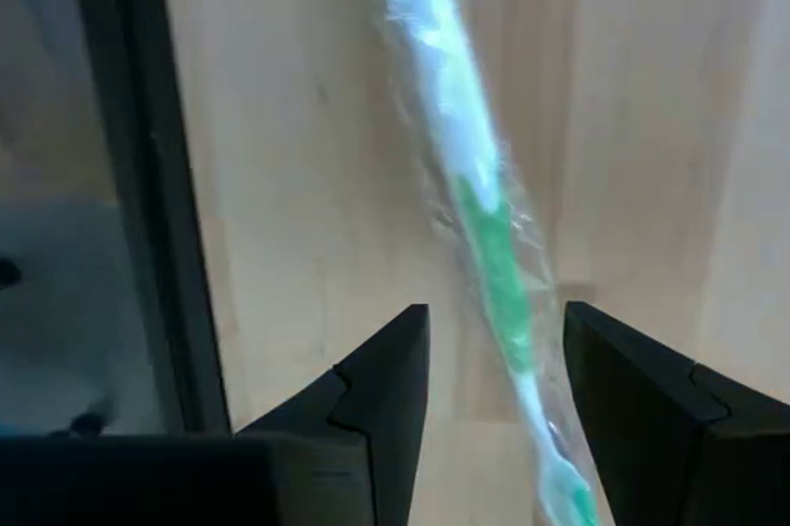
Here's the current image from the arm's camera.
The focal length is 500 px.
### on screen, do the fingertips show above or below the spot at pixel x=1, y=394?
above

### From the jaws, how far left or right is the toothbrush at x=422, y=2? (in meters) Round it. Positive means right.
-0.02

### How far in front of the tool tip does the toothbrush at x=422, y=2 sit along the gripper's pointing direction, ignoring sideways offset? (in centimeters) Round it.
3

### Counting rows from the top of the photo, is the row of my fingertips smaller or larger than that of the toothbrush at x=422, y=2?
larger

